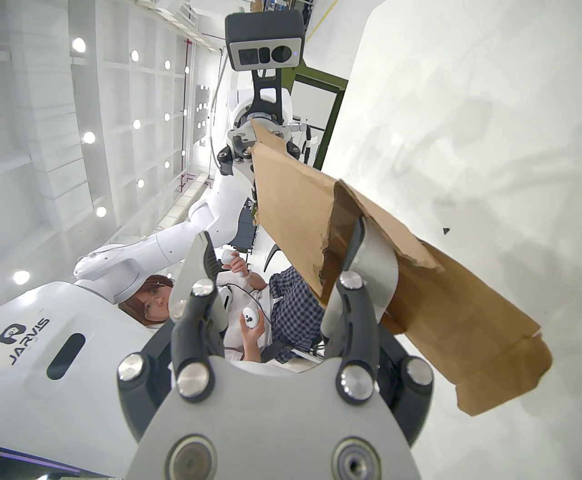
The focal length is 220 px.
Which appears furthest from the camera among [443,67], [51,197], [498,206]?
[51,197]

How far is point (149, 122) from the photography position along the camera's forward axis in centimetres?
499.6

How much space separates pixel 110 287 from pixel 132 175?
551.5 centimetres

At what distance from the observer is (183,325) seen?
71 mm

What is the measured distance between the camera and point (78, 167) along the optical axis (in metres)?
3.703

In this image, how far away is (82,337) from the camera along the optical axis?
0.309 m

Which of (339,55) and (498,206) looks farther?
(339,55)

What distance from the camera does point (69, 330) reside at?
0.301m

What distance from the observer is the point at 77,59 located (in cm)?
324.8

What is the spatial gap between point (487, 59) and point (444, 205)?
0.500ft

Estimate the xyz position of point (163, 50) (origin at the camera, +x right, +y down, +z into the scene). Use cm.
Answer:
(-296.6, -422.6, 484.4)

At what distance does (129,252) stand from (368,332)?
1.918 ft

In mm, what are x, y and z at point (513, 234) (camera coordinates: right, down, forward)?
(183, 5, 162)

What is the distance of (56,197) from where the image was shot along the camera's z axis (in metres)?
3.392

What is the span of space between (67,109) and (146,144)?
1.771 metres

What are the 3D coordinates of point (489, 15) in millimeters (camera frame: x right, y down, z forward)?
(209, -219, 189)

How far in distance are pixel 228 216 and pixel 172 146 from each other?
6726 mm

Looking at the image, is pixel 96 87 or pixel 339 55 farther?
pixel 96 87

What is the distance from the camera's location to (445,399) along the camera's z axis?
193 millimetres

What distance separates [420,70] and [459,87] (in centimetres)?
9.3

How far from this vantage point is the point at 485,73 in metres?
0.196

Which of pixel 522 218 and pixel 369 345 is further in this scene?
pixel 522 218

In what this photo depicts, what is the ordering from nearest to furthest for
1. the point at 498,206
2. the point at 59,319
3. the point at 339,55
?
the point at 498,206 → the point at 59,319 → the point at 339,55
